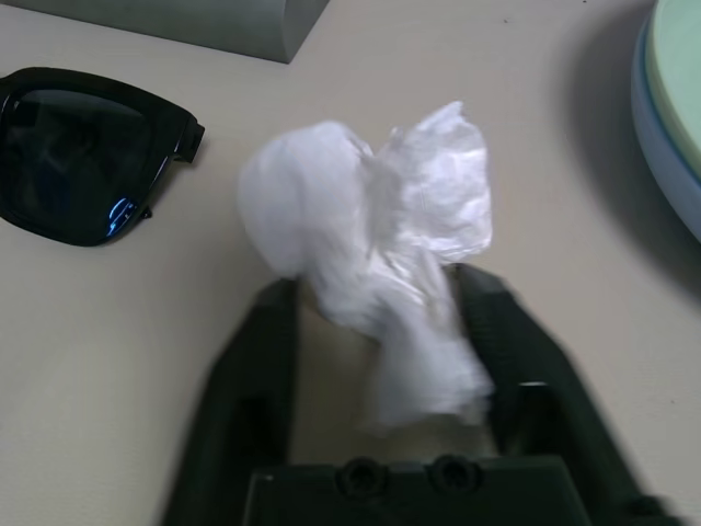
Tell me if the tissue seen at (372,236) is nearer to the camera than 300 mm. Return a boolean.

True

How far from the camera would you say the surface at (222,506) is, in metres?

Around 0.063 m

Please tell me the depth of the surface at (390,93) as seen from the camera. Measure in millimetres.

Around 158 mm

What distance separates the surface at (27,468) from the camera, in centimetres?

Around 9.8 cm

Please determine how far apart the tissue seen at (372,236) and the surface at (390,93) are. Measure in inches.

Around 3.1 in

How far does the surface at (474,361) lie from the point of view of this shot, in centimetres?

Around 8.8 cm

